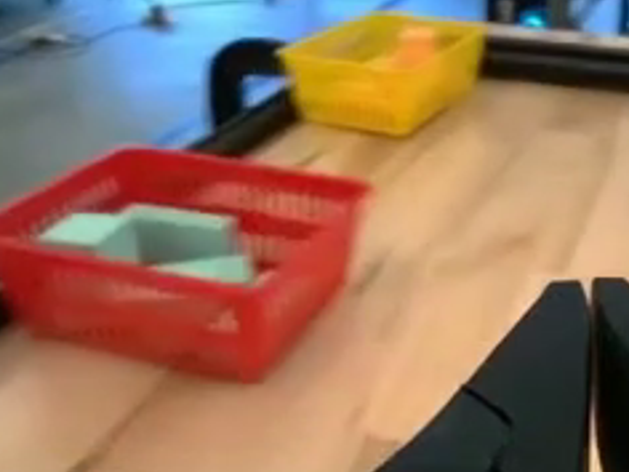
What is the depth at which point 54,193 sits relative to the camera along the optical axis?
1.523 ft

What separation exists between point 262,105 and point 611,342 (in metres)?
0.601

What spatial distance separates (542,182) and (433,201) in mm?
78

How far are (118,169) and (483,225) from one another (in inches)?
8.12

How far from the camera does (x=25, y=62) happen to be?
12.716 ft

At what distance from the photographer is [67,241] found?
0.429 m

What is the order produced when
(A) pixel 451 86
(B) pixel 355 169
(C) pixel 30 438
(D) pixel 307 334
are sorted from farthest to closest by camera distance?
(A) pixel 451 86
(B) pixel 355 169
(D) pixel 307 334
(C) pixel 30 438

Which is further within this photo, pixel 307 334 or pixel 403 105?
pixel 403 105

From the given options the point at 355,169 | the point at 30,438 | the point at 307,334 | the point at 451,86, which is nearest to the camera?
the point at 30,438

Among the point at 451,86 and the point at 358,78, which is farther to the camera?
the point at 451,86

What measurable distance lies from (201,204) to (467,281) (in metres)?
0.149

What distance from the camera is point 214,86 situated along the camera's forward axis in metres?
0.742

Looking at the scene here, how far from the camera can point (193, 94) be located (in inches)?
136.49

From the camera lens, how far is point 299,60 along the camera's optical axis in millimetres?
656

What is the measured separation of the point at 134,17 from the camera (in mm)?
4446

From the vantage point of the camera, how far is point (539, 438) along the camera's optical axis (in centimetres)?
6.5

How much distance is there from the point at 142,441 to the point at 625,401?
31.5 cm

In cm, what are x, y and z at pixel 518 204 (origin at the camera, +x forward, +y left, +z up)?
(53.6, -12.9, 2.0)

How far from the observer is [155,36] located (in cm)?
419.4

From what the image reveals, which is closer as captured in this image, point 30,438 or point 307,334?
point 30,438

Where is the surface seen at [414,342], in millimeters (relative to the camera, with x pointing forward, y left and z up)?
(417, -49, -51)

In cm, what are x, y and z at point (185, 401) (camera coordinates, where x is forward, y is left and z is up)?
(39.3, 5.2, -6.9)

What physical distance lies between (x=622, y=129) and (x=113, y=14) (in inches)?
163.69
